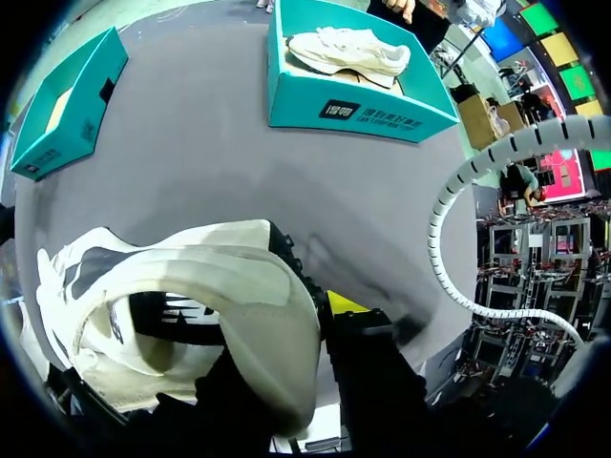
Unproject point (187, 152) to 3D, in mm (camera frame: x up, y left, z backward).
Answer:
(116, 211, -290)

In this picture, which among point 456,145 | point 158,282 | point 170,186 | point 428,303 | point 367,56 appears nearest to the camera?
point 158,282

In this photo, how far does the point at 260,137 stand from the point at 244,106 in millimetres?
77

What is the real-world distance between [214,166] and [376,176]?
30.7 centimetres

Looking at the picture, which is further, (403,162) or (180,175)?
(403,162)

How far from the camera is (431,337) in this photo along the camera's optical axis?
418 millimetres

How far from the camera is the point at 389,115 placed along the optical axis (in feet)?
1.017

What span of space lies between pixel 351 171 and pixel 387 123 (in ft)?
0.396

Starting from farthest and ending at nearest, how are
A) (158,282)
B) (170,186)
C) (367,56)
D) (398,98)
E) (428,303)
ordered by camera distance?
1. (428,303)
2. (367,56)
3. (170,186)
4. (398,98)
5. (158,282)

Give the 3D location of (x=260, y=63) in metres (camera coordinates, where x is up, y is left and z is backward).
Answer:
(0.340, 0.108, -0.335)

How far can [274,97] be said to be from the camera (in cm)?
25.0

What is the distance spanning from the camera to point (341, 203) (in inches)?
14.26

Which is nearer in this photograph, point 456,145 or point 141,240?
point 141,240

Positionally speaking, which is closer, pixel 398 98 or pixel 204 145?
pixel 398 98

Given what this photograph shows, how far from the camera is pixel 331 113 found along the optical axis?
30.3cm

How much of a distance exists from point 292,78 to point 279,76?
0.056ft

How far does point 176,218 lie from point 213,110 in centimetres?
20.6

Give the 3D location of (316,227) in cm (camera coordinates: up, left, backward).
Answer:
(-1.3, -1.1, -34.6)

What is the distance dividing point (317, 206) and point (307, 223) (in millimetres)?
34

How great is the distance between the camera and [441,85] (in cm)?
31.1

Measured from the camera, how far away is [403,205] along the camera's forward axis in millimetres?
406

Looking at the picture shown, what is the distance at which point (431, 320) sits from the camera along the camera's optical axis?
1.373ft

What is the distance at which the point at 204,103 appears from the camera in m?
0.300
